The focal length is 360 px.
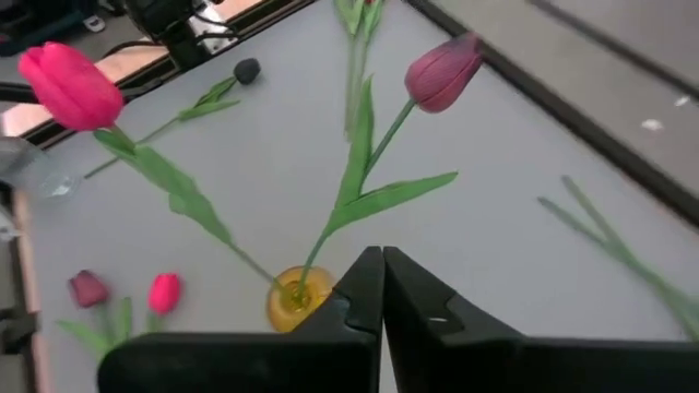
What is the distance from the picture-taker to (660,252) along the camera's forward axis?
0.376 metres

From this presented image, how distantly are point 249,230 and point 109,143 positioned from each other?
0.865 ft

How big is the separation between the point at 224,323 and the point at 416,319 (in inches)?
15.98

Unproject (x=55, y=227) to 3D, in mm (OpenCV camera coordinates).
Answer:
(-440, 44, 519)

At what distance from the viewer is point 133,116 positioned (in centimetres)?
58.4

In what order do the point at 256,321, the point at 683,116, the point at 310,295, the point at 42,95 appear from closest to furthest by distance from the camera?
the point at 42,95, the point at 310,295, the point at 256,321, the point at 683,116

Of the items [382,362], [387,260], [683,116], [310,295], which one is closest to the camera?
[387,260]

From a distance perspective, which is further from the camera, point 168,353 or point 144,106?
point 144,106

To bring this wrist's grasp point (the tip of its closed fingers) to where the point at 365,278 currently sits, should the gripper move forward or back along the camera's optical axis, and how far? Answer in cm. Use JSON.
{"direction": "back", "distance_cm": 2.9}

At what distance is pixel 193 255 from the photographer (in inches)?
18.24

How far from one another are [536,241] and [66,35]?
2.904m

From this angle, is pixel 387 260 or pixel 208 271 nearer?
pixel 387 260

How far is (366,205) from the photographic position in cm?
24.6

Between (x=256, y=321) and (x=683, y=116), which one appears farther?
(x=683, y=116)

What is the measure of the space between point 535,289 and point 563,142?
0.651 ft

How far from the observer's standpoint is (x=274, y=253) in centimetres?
44.8

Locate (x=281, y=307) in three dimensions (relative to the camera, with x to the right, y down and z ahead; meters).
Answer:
(-0.063, 0.099, 0.320)

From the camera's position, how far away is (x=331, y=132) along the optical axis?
1.695ft

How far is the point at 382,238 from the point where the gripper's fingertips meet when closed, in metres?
0.328

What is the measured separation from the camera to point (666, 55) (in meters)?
1.486

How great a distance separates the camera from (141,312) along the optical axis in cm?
44.0

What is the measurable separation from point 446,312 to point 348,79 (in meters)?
0.533

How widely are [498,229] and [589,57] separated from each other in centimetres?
157.4

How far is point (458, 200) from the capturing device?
0.440 meters

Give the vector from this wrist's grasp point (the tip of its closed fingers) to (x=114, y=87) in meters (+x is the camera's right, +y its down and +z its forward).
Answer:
(-0.149, -0.083, 0.095)

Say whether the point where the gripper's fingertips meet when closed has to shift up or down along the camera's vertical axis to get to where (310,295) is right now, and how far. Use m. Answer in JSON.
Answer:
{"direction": "down", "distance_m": 0.069}

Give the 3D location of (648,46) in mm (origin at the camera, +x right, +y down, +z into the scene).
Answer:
(1292, -661, 1520)
